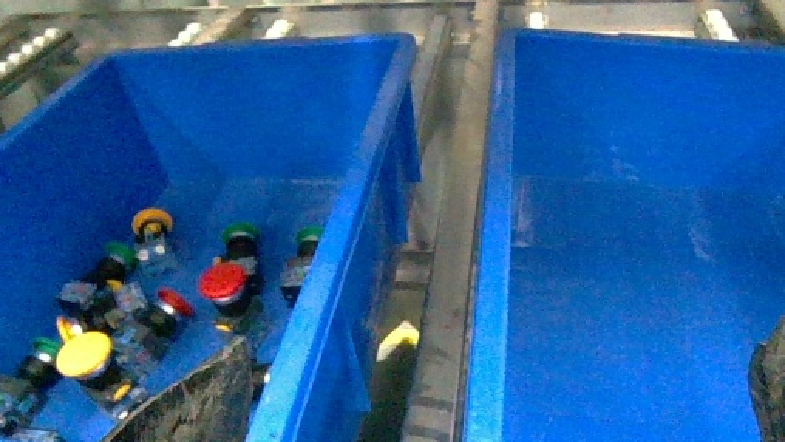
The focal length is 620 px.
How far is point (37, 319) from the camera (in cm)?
52.8
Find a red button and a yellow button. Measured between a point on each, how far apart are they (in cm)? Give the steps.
Red button: pixel (223, 280), depth ≈ 52.1 cm
Yellow button: pixel (85, 351), depth ≈ 47.5 cm
Offset in the image plane ≈ 10.5 cm
Depth offset = 52.1 - 47.5 = 4.6 cm
Distance = sqrt(offset in the image plane^2 + depth offset^2) = sqrt(10.5^2 + 4.6^2) = 11.5 cm
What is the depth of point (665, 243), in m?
0.64
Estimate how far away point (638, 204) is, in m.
0.68
